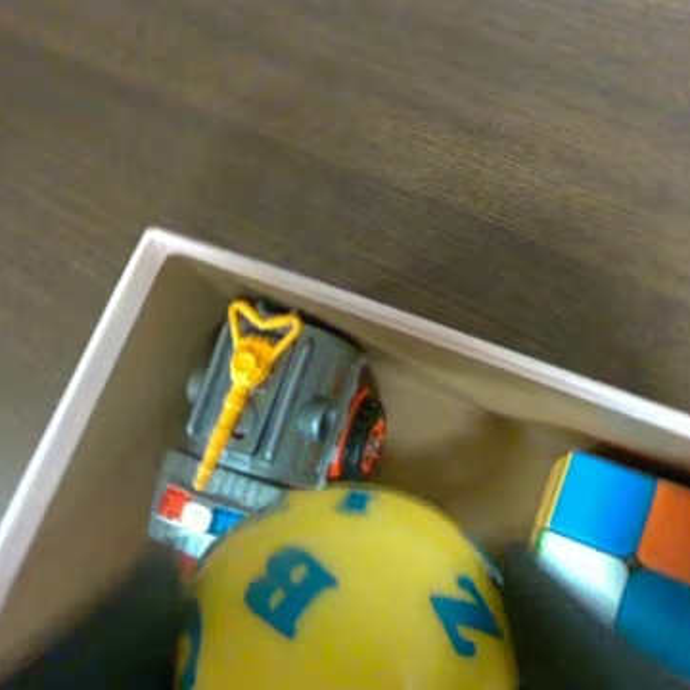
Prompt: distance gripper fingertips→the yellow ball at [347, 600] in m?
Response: 0.023 m.

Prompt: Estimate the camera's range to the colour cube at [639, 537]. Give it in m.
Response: 0.177 m.

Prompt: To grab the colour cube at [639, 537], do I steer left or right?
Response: Right.

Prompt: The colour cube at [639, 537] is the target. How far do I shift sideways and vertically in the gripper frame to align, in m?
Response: Right 0.084 m / down 0.053 m.

